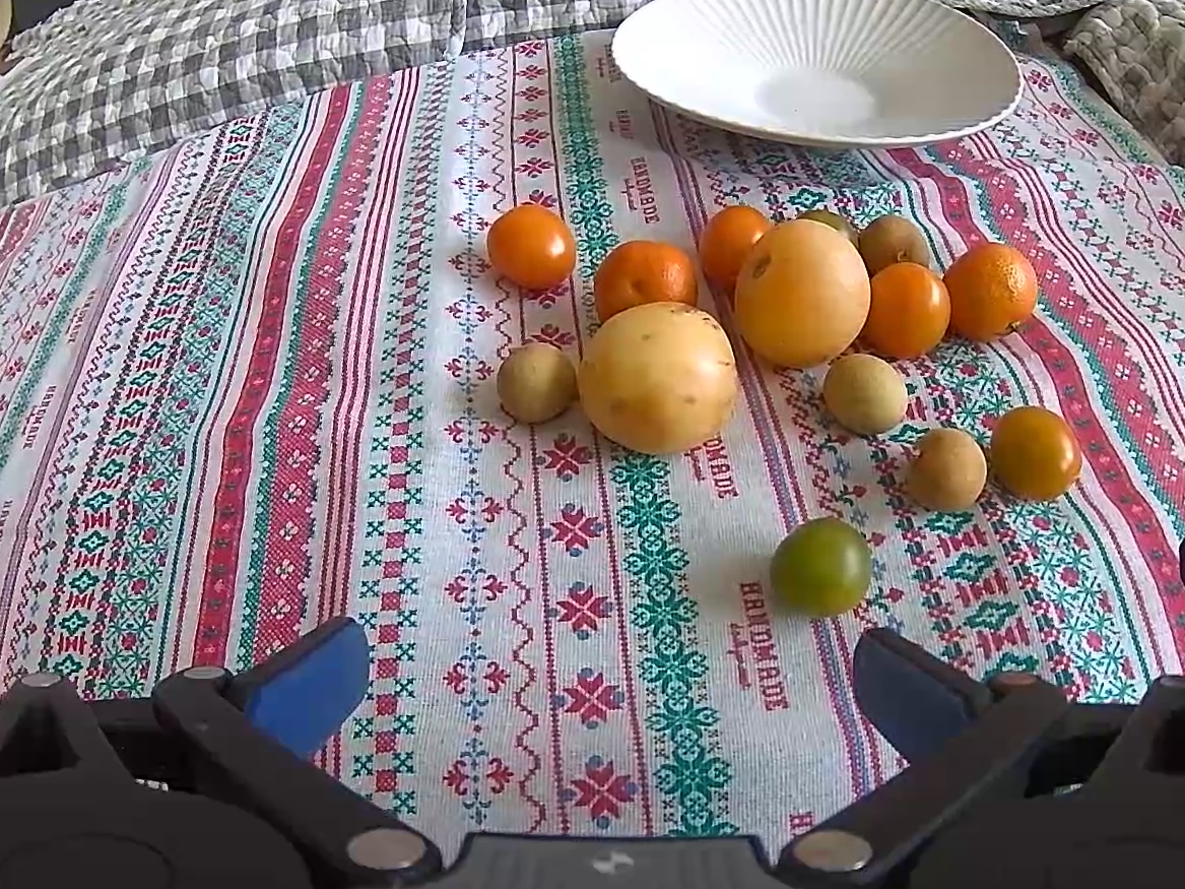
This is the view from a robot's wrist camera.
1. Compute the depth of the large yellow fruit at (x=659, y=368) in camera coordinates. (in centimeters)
22.9 centimeters
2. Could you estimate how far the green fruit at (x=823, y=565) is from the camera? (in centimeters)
19.8 centimeters
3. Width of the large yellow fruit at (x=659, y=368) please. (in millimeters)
50 millimeters
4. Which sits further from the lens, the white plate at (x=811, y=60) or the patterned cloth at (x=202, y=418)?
the white plate
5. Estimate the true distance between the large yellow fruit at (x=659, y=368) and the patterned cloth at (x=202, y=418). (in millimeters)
189 millimeters
